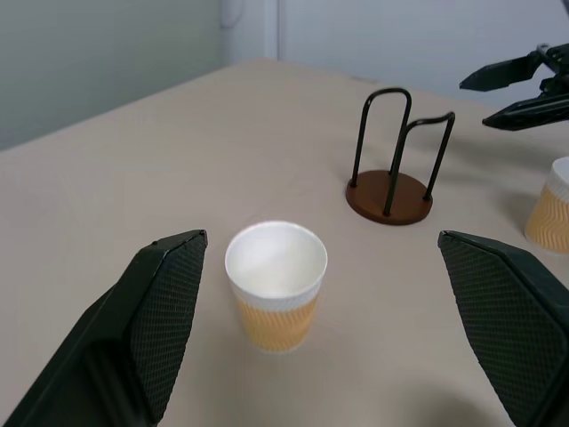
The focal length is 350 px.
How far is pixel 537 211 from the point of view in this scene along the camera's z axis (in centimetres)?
35.5

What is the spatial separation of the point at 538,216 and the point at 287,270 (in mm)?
277

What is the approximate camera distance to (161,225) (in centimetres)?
37.5

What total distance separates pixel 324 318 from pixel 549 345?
0.242 metres

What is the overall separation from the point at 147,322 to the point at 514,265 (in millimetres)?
74

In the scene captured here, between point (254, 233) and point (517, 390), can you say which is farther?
point (254, 233)

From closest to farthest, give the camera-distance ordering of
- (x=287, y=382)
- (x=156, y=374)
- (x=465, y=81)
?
(x=156, y=374)
(x=287, y=382)
(x=465, y=81)

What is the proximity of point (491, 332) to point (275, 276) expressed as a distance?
18.0 centimetres

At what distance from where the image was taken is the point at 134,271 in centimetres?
7.1

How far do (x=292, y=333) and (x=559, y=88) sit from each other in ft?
1.094

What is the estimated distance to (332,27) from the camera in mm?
865

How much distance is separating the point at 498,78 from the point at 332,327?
31.8 cm

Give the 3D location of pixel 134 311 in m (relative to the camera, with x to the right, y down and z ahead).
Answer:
(-0.026, 0.017, 0.061)

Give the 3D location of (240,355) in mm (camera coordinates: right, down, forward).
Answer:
(-34, 107, 267)

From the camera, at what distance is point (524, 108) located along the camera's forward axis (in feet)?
1.011

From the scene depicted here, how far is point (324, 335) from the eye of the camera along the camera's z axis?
0.282 meters

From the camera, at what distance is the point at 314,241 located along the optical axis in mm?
256

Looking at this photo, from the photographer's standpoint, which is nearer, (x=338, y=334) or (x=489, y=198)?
(x=338, y=334)

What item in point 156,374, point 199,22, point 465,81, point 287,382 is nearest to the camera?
point 156,374

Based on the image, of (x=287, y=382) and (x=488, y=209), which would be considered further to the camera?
(x=488, y=209)

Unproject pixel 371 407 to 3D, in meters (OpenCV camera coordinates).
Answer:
(0.060, 0.132, 0.240)

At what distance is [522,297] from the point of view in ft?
0.221

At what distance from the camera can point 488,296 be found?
0.078 m
